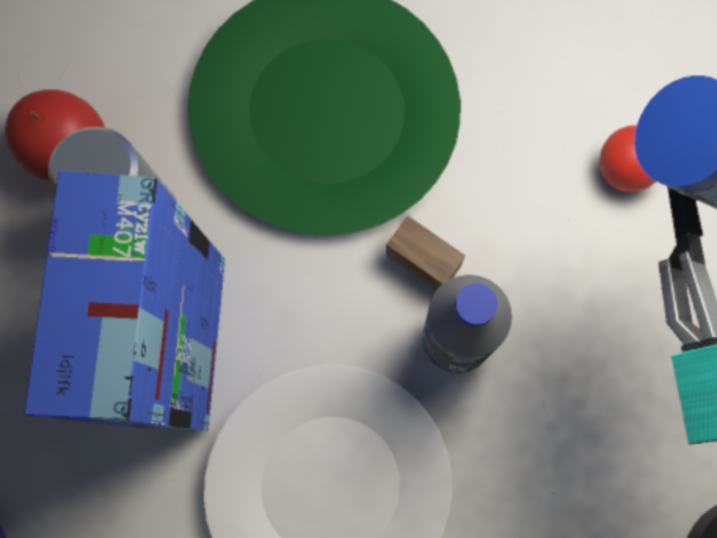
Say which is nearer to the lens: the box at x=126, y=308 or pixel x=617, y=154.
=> the box at x=126, y=308
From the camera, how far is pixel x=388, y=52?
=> 75.4 cm
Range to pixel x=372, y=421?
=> 67.0 cm
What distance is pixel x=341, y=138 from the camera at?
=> 73.8 cm
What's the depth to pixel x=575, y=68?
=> 75.1 cm
